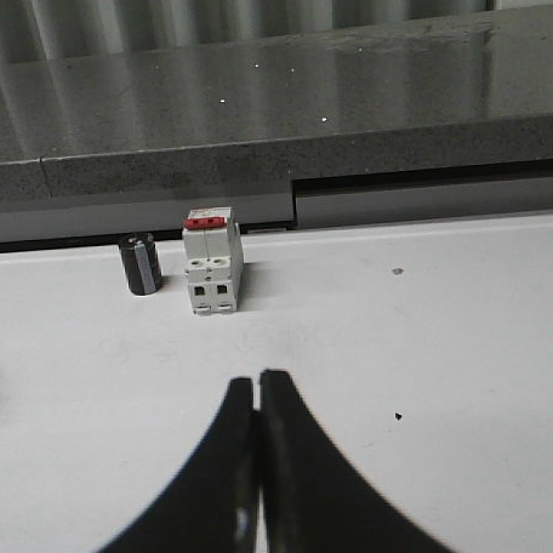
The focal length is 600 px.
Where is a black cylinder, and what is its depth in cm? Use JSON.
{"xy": [137, 248], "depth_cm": 48.5}
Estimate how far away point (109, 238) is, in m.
0.608
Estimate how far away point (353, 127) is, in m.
0.534
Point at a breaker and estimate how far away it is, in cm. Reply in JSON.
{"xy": [212, 235], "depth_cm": 45.3}
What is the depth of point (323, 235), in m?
0.563
